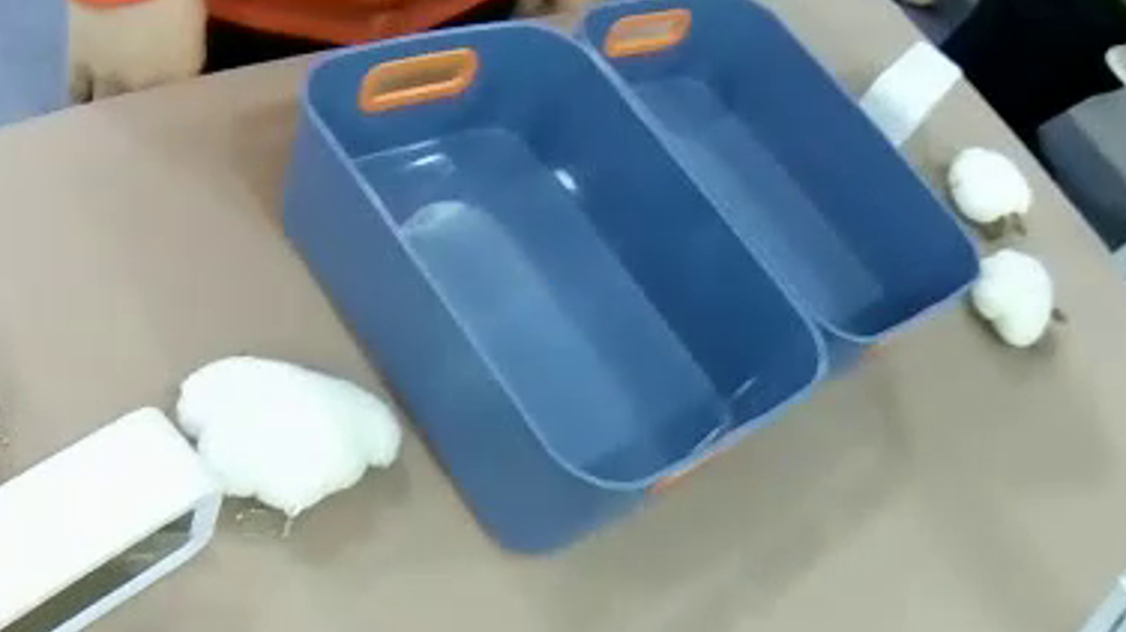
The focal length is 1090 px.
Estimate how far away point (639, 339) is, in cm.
65.0
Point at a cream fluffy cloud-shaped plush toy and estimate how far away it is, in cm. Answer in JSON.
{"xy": [285, 435], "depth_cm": 48.2}
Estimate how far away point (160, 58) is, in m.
0.60
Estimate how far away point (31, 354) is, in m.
0.48
